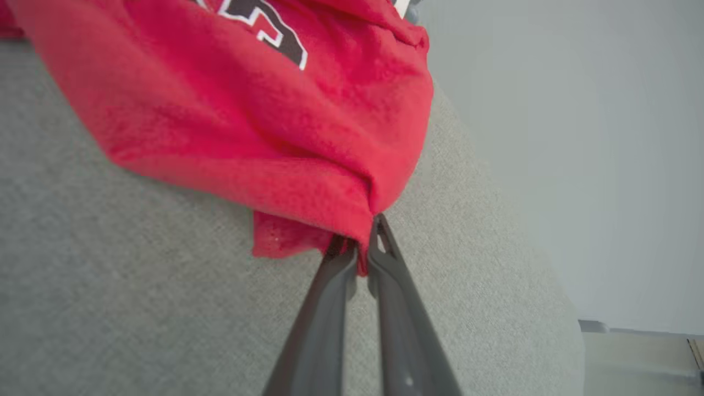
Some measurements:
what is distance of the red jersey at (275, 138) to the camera About 4.6 in from the camera.
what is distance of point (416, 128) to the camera About 6.0 in from the camera.
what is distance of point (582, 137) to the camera About 18.9 in from the camera.
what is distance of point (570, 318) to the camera About 13.0 in from the camera.
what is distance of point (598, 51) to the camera About 15.8 in from the camera.
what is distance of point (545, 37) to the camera About 16.9 in from the camera.
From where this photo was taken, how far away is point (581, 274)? That's 25.6 in.
